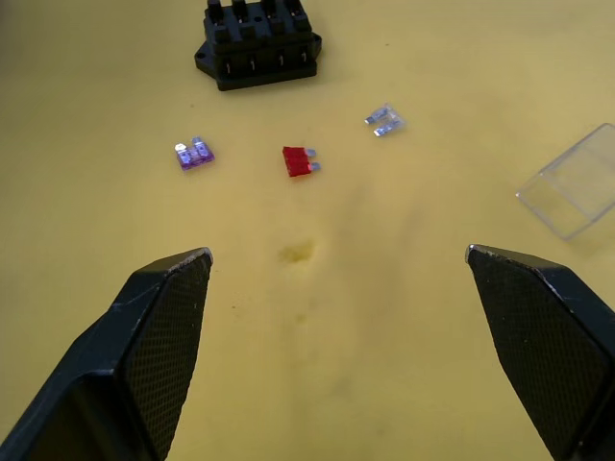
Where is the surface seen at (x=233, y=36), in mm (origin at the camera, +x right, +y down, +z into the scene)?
(-44, -112, 216)

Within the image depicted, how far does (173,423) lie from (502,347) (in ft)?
0.245

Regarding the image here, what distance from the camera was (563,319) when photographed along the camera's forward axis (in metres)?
0.065

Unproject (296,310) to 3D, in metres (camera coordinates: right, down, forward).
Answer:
(-0.006, 0.038, 0.174)

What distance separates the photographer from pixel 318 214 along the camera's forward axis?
19.7cm

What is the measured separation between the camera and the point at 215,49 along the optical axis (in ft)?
0.709

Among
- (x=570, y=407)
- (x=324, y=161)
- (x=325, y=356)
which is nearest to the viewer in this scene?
(x=570, y=407)

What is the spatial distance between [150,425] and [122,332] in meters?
0.018

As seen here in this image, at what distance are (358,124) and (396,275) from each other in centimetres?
9.8

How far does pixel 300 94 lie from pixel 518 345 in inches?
7.79

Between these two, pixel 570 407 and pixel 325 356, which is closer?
pixel 570 407

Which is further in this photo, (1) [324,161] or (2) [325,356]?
(1) [324,161]

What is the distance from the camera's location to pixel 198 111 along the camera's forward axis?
0.227 m

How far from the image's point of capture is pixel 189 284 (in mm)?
86

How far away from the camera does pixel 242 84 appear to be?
23.2 cm

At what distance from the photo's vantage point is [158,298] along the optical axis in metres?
0.068

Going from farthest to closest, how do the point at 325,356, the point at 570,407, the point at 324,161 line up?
the point at 324,161 → the point at 325,356 → the point at 570,407

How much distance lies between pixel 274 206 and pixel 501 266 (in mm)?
129

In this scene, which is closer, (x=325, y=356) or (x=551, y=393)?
(x=551, y=393)

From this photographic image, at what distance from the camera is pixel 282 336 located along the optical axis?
0.167 meters

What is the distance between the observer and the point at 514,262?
0.267 feet

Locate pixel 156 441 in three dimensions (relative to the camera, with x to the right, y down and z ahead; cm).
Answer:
(-2.7, 3.8, 6.6)

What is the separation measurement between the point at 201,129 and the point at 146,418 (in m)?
0.185
